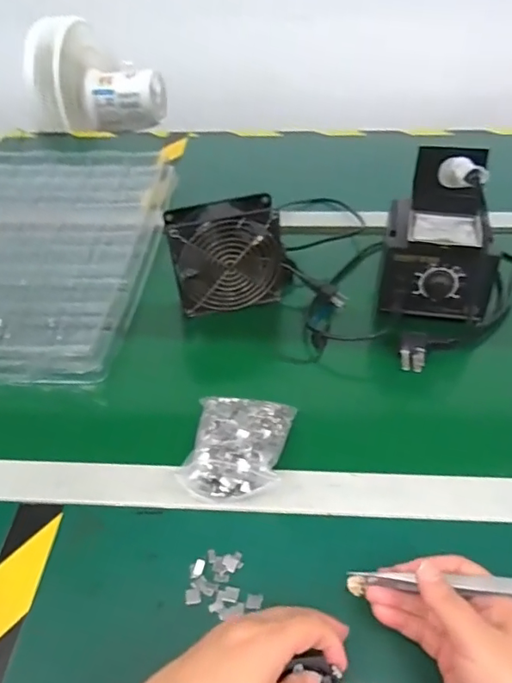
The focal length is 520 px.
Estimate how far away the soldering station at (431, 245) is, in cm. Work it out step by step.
Edges: (437, 147), (437, 319)
Actual span ≈ 18.1 cm
Span in the image = 319 − 147 = 172 px
Depth = focal length × actual span ÷ span in the image = 520 × 18.1 ÷ 172 = 54.7 cm
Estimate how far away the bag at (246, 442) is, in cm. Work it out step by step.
Edges: (251, 399), (222, 500)
Actual span ≈ 9.1 cm
Span in the image = √((251 − 222)² + (500 − 399)²) = 105 px
Depth = focal length × actual span ÷ span in the image = 520 × 9.1 ÷ 105 = 45.1 cm
